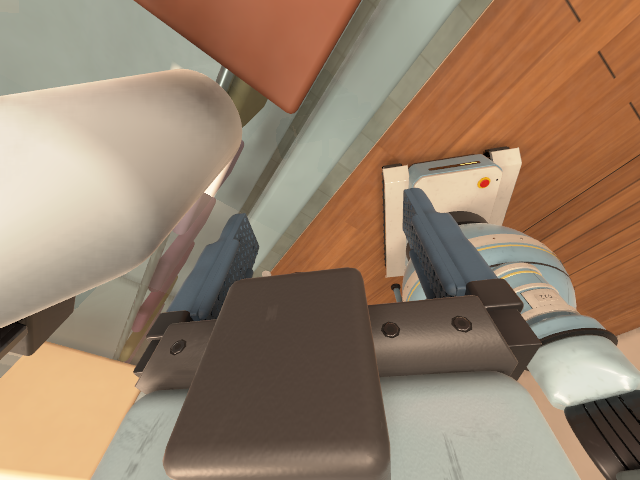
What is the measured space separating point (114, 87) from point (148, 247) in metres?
0.072

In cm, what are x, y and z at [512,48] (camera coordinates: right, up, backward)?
(68.7, 68.3, -89.2)

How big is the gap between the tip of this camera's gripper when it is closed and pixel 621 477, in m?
0.646

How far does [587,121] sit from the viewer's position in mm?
1032

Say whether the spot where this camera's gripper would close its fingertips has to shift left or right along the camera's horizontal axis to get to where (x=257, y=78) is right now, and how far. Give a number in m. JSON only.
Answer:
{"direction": "left", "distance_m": 0.037}

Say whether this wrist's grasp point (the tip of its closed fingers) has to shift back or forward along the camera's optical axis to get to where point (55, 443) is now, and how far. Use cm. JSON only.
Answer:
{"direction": "forward", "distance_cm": 19.5}

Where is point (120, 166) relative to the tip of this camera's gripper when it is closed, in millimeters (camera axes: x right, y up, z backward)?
(-72, 13, 71)

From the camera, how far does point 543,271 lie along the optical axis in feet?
2.343

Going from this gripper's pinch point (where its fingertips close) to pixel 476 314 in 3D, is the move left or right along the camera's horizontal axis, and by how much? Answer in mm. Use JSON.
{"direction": "right", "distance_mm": 37}

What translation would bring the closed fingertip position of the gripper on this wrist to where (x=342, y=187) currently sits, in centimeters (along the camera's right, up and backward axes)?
(10.8, 24.7, -107.8)

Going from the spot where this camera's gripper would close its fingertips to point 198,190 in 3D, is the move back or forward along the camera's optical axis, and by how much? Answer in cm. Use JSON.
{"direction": "back", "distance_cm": 1.9}

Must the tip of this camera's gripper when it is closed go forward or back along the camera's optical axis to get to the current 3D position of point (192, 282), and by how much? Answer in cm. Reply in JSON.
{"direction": "back", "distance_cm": 4.8}

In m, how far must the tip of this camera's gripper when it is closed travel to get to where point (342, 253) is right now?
1.352

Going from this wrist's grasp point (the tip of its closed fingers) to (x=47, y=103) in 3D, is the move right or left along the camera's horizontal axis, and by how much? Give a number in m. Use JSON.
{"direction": "left", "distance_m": 0.092}

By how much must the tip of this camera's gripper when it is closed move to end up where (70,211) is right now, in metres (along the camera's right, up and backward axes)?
(-0.078, -0.004, 0.083)

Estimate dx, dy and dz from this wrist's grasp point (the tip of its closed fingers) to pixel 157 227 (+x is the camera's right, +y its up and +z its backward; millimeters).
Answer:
(-70, -7, 55)

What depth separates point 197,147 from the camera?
13.2 centimetres

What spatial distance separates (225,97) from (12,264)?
0.159m

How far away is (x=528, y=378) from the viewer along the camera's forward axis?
228.8 cm

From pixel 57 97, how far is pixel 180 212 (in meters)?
0.056
